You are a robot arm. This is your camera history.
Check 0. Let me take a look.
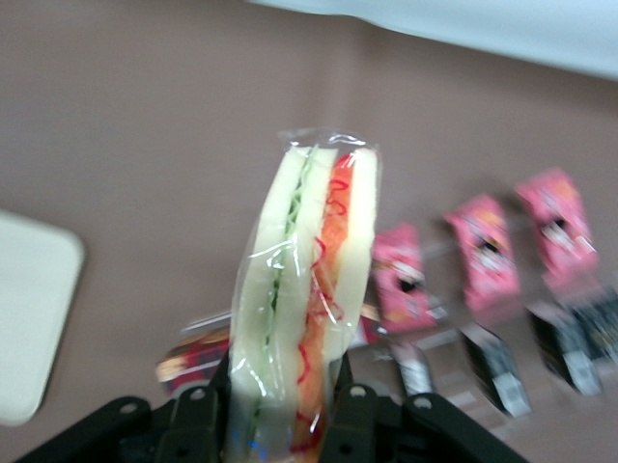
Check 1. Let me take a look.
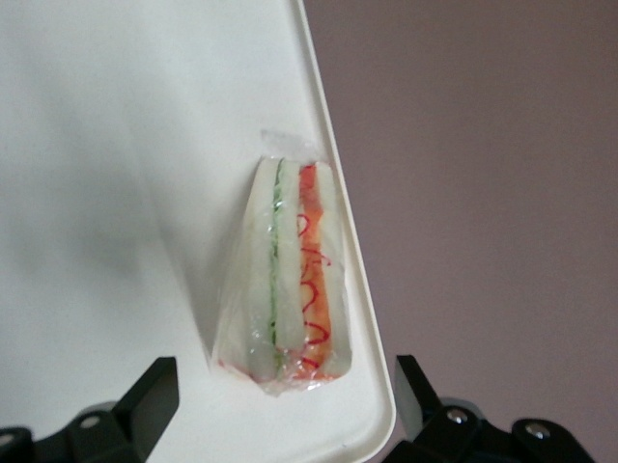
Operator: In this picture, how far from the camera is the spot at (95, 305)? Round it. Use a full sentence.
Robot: The spot at (95, 305) sits 22 cm from the camera.
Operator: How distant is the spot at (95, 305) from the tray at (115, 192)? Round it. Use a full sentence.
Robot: The 3D distance between the tray at (115, 192) and the spot at (95, 305) comes to 7 cm.
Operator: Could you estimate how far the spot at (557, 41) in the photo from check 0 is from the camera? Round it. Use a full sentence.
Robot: From the lens, the spot at (557, 41) in the photo from check 0 is about 48 cm away.
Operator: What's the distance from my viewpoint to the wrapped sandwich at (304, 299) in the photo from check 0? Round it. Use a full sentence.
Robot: The wrapped sandwich at (304, 299) in the photo from check 0 lies at roughly 13 cm from the camera.
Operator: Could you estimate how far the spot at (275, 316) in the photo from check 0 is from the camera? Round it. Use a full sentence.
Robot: The z-distance from the camera to the spot at (275, 316) in the photo from check 0 is 13 cm.
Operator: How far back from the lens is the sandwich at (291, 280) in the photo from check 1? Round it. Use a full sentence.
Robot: The sandwich at (291, 280) in the photo from check 1 appears at a camera distance of 20 cm.
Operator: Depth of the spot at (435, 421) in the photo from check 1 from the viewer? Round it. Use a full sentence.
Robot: The spot at (435, 421) in the photo from check 1 is at a depth of 9 cm.
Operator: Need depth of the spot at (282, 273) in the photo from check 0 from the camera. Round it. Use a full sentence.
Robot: From the look of it, the spot at (282, 273) in the photo from check 0 is 14 cm from the camera.
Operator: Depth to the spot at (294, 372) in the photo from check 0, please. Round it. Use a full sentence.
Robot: The estimated depth of the spot at (294, 372) in the photo from check 0 from the camera is 12 cm.
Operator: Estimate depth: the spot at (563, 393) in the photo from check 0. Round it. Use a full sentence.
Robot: The range from the camera to the spot at (563, 393) in the photo from check 0 is 50 cm.
